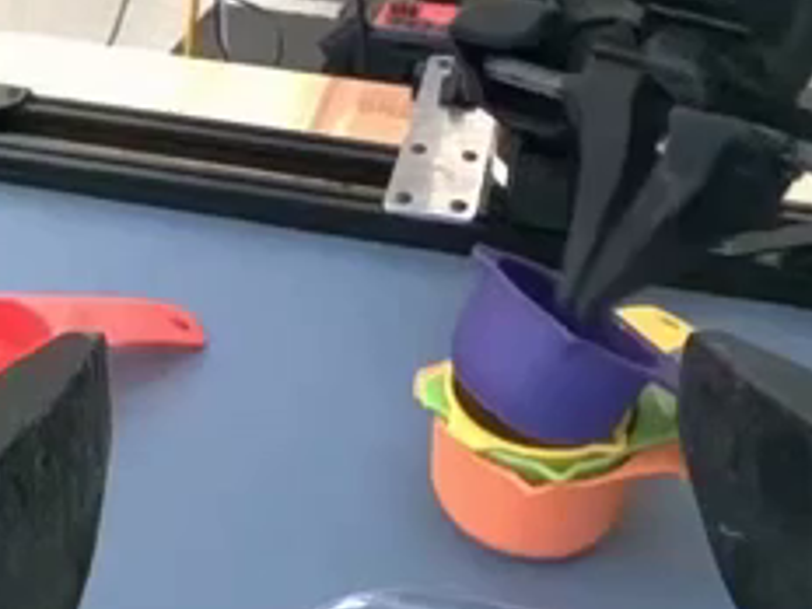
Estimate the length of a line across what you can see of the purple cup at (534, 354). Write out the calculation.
Physical span: about 7.0 cm
Endpoints: (465, 305), (621, 417)
Span in the image = sqrt((621 - 465)^2 + (417 - 305)^2) = 192 px
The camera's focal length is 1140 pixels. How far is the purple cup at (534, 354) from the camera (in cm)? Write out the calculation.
Distance from the camera = focal length * physical span / span in the image = 1140 * 7.0 / 192 = 41.6 cm
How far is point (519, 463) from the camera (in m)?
0.41
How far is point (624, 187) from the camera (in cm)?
37.4
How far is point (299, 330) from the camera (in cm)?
55.6
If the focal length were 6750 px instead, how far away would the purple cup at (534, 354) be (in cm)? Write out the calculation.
Distance from the camera = focal length * physical span / span in the image = 6750 * 7.0 / 192 = 246.1 cm
